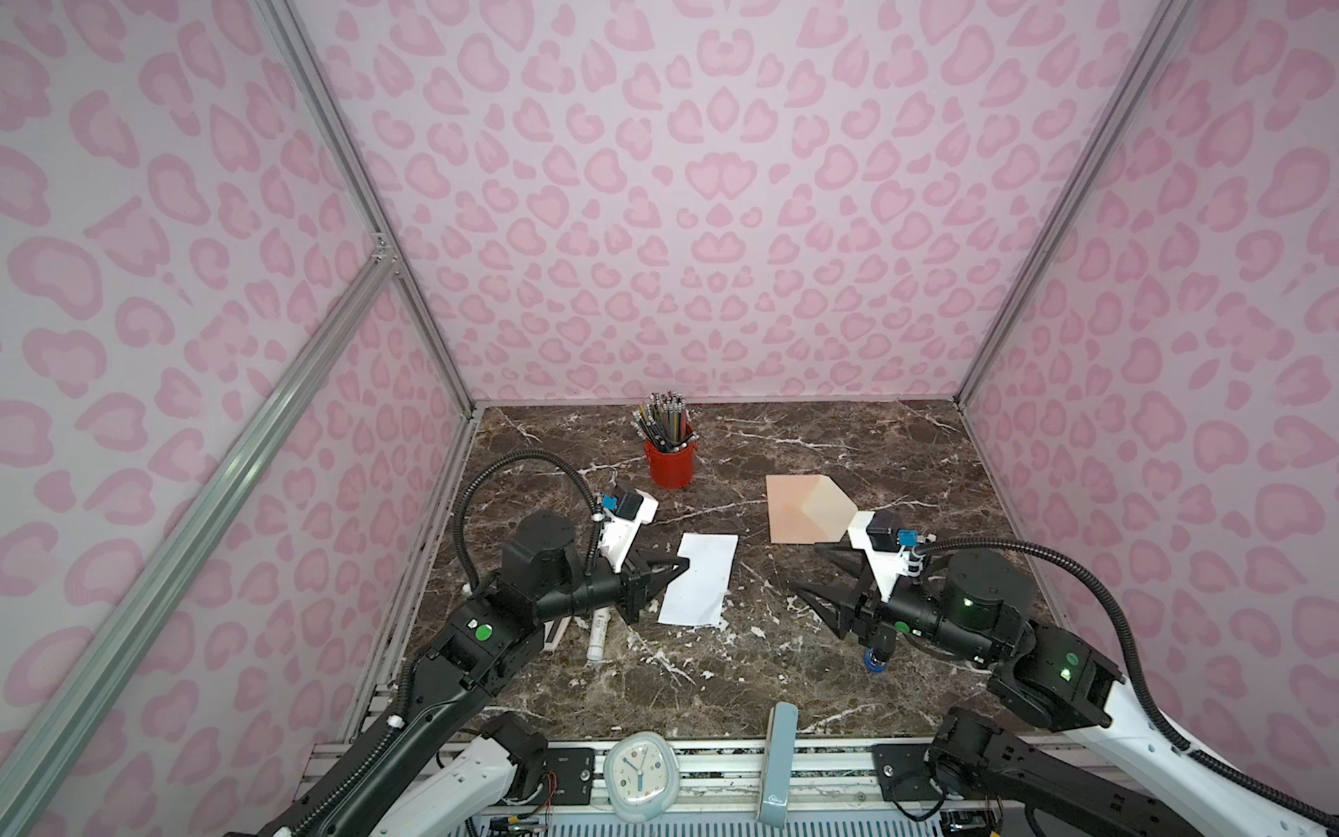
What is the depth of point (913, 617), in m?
0.54
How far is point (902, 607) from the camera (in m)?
0.55
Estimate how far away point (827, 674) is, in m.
0.84
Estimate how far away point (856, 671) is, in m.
0.84
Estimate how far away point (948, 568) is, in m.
0.48
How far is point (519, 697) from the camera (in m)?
0.82
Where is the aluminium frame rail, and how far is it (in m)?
(711, 777), 0.759 m
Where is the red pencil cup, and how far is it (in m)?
(670, 475), 1.079 m
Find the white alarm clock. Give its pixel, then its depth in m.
(642, 771), 0.728 m
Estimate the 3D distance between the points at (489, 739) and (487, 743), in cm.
0.8
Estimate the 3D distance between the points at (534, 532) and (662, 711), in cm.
45.1
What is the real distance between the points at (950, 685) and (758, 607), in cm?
32.0
